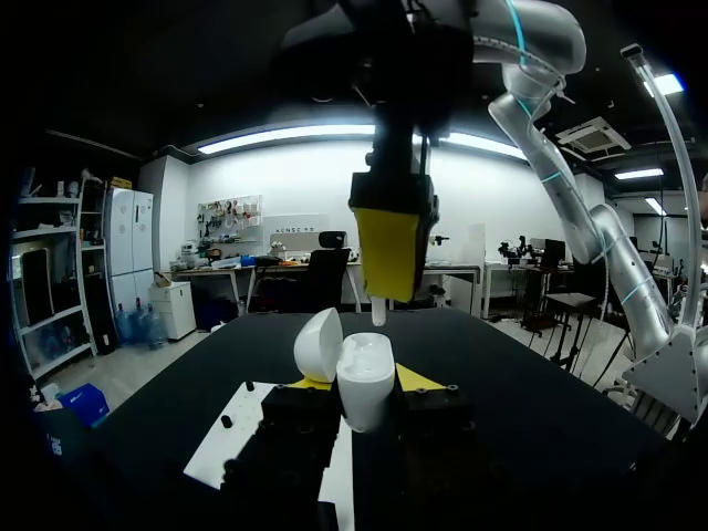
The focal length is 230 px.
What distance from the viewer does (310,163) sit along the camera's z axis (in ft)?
9.577

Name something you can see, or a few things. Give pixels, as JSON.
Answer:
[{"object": "small white earbud", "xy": [379, 311]}]

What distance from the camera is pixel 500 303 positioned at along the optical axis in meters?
3.277

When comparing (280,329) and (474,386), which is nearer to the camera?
(474,386)

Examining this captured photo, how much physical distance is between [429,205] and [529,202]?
13.964 ft

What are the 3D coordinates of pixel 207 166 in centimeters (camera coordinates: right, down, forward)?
(-263.2, -181.4, 277.8)

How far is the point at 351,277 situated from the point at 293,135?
1.984 metres

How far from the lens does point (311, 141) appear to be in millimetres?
2886

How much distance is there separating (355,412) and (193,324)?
3.042 metres

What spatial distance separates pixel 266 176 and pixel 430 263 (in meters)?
2.543

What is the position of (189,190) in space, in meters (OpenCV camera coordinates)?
(-2.961, -1.441, 2.785)

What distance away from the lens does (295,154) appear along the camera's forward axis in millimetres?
2892

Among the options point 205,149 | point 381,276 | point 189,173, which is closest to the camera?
point 381,276

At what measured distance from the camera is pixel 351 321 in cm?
60.3

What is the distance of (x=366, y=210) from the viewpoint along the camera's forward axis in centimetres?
7.5

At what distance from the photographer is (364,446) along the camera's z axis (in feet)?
0.634

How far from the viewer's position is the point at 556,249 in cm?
290.4

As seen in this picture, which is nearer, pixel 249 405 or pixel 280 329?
pixel 249 405
